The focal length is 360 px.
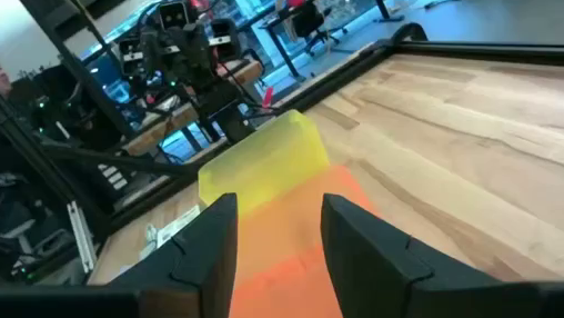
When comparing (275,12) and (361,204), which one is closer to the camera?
(361,204)

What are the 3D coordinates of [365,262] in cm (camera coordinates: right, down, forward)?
(1.8, 2.3, 8.1)

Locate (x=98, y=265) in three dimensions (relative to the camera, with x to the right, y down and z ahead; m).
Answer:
(-0.348, 0.201, 0.660)

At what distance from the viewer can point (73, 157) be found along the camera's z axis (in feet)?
2.372

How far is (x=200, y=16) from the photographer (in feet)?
1.846

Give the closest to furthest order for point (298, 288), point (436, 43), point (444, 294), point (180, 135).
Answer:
point (444, 294) → point (298, 288) → point (436, 43) → point (180, 135)

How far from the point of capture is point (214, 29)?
1.794 ft

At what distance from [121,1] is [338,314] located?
4233 mm

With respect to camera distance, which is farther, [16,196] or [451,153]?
[16,196]

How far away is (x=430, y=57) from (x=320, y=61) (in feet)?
9.836

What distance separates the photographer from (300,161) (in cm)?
49.3

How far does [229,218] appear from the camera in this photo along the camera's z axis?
8.5cm

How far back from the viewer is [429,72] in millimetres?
605

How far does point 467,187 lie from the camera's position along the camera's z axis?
359 millimetres

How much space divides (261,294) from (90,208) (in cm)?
56.3

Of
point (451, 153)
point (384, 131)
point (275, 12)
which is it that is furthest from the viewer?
point (275, 12)

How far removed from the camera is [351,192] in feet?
1.440

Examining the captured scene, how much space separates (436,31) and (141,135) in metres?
2.667

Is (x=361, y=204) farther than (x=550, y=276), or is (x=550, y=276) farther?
(x=361, y=204)

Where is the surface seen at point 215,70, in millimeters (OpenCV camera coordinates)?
(-117, -155, 627)

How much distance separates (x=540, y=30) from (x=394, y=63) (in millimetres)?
2090

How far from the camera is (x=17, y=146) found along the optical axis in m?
0.684

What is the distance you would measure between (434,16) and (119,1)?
3.220 m
